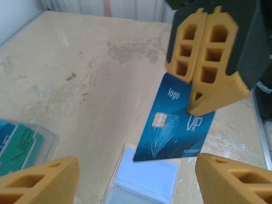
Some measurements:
the blue credit card at x=174, y=123 depth along approach from the fingertips - 0.022 metres.
the blue credit card at x=174, y=123 side relative to gripper (left/right) - Right.
